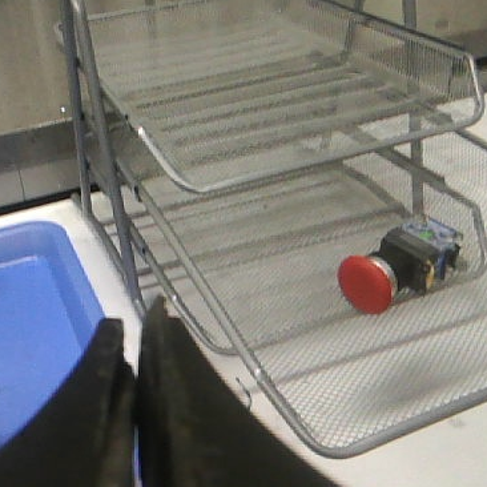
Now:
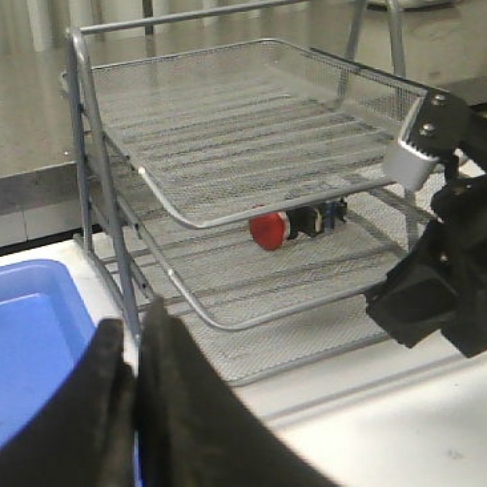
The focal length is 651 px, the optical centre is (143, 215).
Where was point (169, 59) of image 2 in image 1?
[169, 8]
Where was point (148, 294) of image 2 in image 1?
[148, 259]
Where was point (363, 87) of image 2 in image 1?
[371, 39]
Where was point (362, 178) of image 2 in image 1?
[371, 138]
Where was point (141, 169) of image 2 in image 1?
[140, 130]
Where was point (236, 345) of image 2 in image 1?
[236, 311]
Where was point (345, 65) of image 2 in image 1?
[352, 15]
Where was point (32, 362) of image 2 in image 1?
[31, 326]
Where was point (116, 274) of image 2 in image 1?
[115, 236]
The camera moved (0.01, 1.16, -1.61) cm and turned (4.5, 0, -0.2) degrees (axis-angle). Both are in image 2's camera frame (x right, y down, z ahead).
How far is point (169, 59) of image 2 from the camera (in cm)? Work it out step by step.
In image 1: (169, 8)
Lens distortion: small
Without the rotation = (169, 8) rotated by (-4.5, 0, 0.2) degrees = (169, 63)
Shift in y = 63 - 59 = 4 px, too small to triangulate
Depth ~ 73.7 cm
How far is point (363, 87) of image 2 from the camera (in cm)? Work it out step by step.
In image 1: (371, 39)
Lens distortion: small
Without the rotation = (371, 39) rotated by (-4.5, 0, 0.2) degrees = (367, 94)
Shift in y = 94 - 87 = 7 px, too small to triangulate
Depth ~ 60.3 cm
